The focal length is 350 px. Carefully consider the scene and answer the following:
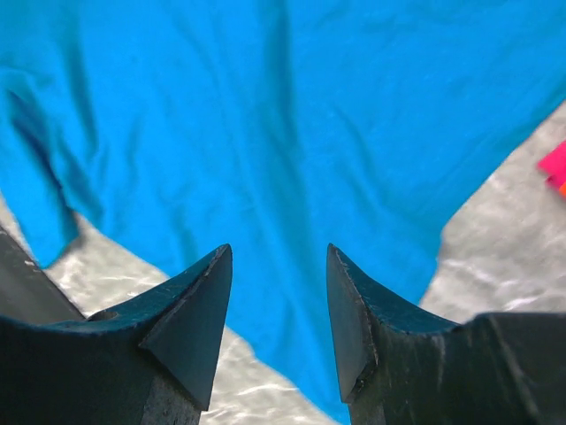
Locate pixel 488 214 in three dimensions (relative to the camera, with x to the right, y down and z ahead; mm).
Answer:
(142, 3, 248)

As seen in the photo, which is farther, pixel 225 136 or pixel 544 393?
pixel 225 136

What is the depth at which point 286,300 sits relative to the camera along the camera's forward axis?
30.7 cm

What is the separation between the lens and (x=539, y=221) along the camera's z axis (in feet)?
0.78

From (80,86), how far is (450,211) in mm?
352

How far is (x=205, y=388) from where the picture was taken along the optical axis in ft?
0.35

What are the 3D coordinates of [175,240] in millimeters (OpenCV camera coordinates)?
(-109, 28, 331)

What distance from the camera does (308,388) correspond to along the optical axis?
31.4 cm

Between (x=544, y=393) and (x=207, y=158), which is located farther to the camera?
(x=207, y=158)

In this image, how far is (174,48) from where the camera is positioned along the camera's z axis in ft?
0.98

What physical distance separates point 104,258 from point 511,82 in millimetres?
393

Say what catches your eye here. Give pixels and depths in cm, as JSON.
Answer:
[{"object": "teal-blue t-shirt", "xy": [266, 116], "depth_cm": 28.4}]

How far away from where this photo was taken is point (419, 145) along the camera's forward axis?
0.25 metres

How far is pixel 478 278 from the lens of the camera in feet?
0.84

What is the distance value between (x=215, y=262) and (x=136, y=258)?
0.879 feet

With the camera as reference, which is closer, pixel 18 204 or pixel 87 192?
pixel 87 192

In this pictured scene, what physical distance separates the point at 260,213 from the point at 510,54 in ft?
0.70

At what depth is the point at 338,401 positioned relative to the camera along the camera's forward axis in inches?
12.07
